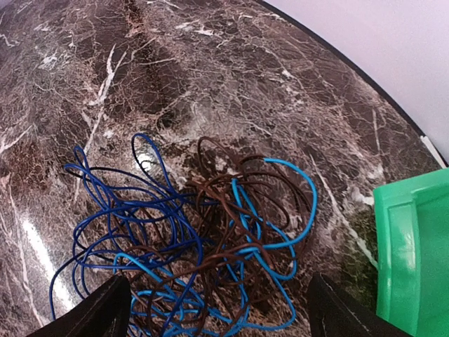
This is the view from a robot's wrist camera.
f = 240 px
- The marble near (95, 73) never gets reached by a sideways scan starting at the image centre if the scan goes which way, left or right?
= right
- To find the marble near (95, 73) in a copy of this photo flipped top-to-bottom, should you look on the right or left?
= left
